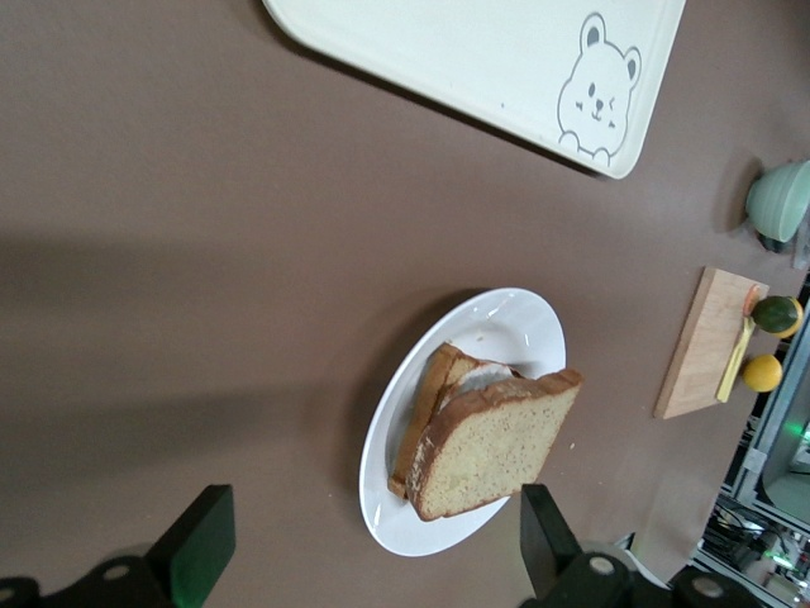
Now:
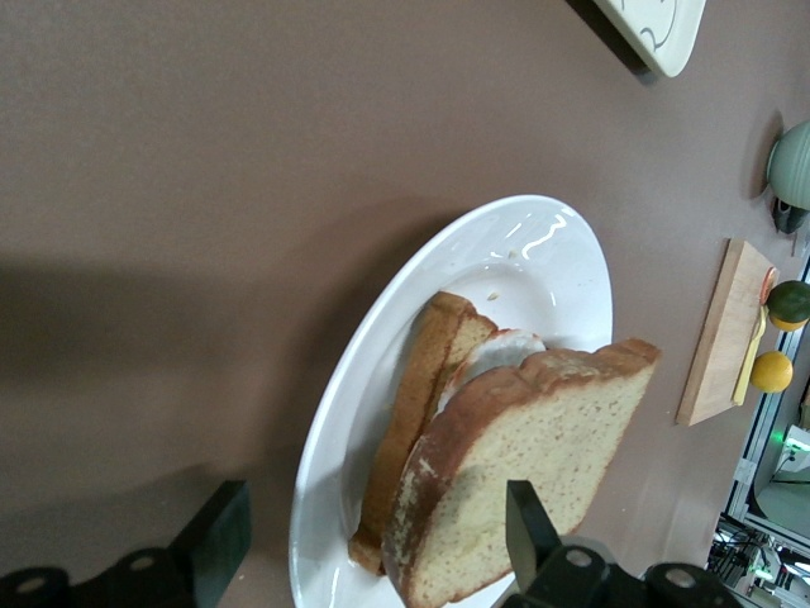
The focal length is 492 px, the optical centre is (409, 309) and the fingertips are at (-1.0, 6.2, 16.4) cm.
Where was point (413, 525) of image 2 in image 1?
[421, 470]
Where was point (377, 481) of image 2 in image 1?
[404, 448]
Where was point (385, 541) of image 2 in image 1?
[407, 479]
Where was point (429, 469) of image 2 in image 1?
[430, 442]
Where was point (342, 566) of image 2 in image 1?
[384, 493]
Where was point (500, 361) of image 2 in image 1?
[479, 383]
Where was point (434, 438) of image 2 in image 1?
[433, 427]
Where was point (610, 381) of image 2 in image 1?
[541, 398]
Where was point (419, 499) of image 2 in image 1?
[425, 458]
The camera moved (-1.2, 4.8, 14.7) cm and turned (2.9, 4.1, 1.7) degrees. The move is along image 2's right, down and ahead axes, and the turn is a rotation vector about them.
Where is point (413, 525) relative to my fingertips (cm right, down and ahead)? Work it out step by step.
Match in image 1: (421, 470)
Lens distortion: small
Corrected for the turn = (421, 470) rotated by (-2.9, -4.1, -1.7) degrees = (391, 498)
Parallax in y = 498 - 525 = -27 px
Pixels from centre = 498 - 309 = 189 px
Depth = (focal length * move down - pixels from centre * move ahead) / parallax = (492 * 4.8 - 189 * 14.7) / (-27) = (2361.6 - 2778.3) / (-27) = -416.7 / (-27) = 15.4 cm
Right of the camera = (x - centre x) * depth / focal length = (413 - 409) * 15.4 / 492 = 0.1 cm
Down from the camera = (y - centre y) * depth / focal length = (525 - 309) * 15.4 / 492 = 6.8 cm
Offset = (right, down, depth) - fingertips = (0.1, 6.8, 15.4) - (-1.0, 6.2, 16.4) = (1.1, 0.6, -1.0) cm
If I closed now, would that point be between the fingertips? yes
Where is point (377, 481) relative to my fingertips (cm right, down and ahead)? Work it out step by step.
Match in image 1: (404, 448)
Lens distortion: small
Corrected for the turn = (404, 448) rotated by (-2.9, -4.1, -1.7) degrees = (373, 476)
Parallax in y = 476 - 481 = -5 px, too small to triangulate
Depth by eye ≈ 18.6 cm
Right of the camera = (x - centre x) * depth / focal length = (377 - 409) * 18.6 / 492 = -1.2 cm
Down from the camera = (y - centre y) * depth / focal length = (481 - 309) * 18.6 / 492 = 6.5 cm
Offset = (right, down, depth) - fingertips = (-1.2, 6.5, 18.6) - (-1.0, 6.2, 16.4) = (-0.2, 0.3, 2.2) cm
If I closed now, would that point be between the fingertips? no
